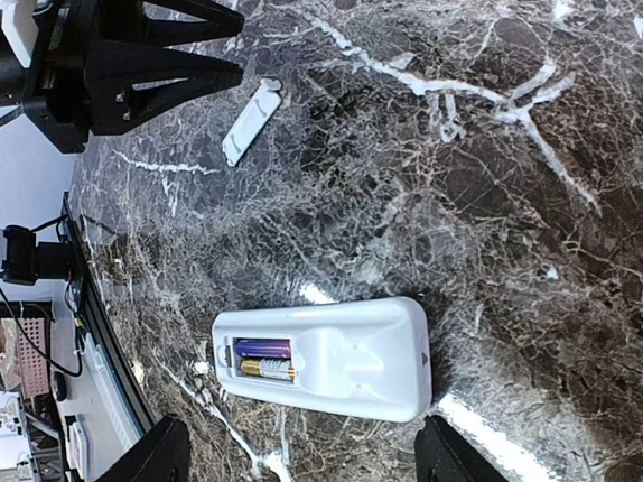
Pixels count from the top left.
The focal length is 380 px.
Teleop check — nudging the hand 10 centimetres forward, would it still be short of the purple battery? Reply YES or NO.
NO
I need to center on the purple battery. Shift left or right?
My answer: left.
